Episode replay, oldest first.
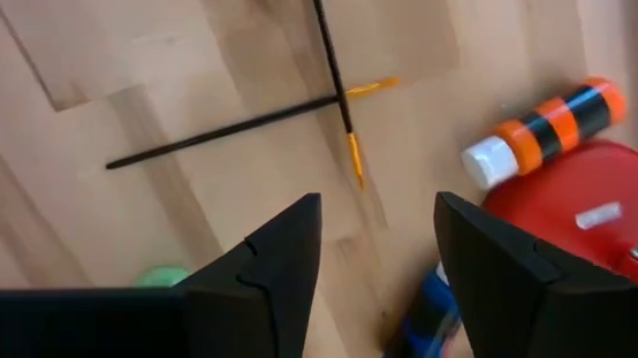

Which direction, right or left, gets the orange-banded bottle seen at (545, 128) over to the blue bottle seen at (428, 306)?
Left.
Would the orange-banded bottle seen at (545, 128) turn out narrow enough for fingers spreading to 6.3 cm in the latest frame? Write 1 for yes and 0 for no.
1
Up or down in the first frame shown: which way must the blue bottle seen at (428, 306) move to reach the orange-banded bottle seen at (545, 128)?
Up.
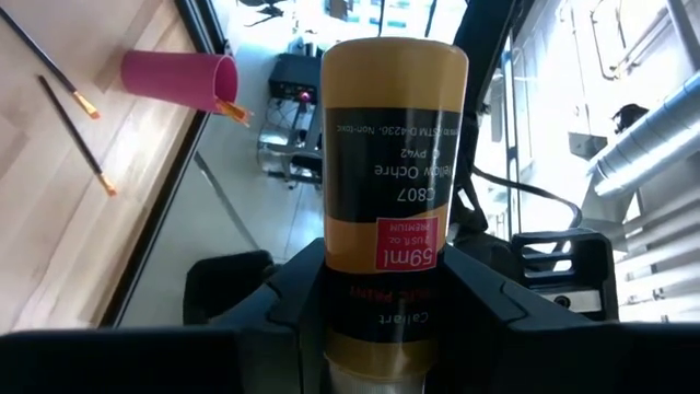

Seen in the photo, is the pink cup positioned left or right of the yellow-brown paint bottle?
Left.
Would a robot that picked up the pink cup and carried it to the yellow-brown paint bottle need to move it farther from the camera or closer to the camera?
Closer.
